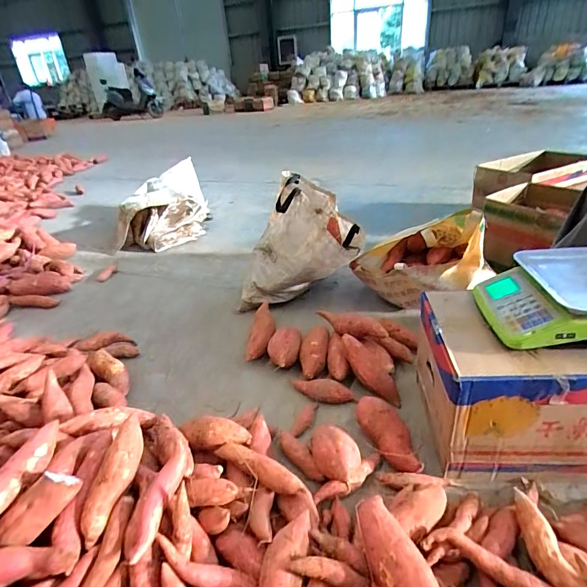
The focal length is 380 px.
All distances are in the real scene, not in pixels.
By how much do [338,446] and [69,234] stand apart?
2268mm

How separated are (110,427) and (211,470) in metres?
0.239

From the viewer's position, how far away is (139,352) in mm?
1229

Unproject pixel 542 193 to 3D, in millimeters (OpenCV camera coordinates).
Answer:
(926, -373, 1423)

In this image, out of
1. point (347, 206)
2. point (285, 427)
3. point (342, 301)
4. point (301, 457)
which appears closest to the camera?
point (301, 457)

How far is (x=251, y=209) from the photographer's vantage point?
2.245 metres

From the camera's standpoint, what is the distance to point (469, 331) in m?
0.736

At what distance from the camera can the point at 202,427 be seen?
0.786 m

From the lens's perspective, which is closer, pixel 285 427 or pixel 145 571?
pixel 145 571

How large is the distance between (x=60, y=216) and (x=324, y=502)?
255.5 cm

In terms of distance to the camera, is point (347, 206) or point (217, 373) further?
point (347, 206)

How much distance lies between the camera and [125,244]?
1988 millimetres

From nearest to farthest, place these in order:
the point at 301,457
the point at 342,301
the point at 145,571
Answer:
the point at 145,571
the point at 301,457
the point at 342,301

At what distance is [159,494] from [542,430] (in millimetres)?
661

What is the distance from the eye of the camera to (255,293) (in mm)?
1361

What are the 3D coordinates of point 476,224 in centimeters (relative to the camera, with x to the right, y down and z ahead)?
(54.4, -20.5, 113.7)

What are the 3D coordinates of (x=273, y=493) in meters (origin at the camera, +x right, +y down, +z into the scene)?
(-0.037, 0.371, 0.709)

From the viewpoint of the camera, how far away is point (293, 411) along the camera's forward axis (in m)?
0.963

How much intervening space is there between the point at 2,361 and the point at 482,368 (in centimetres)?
121.3

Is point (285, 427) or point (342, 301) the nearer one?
point (285, 427)

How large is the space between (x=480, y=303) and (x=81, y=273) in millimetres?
1711

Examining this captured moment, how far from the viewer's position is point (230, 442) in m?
0.773

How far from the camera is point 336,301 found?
149.7cm
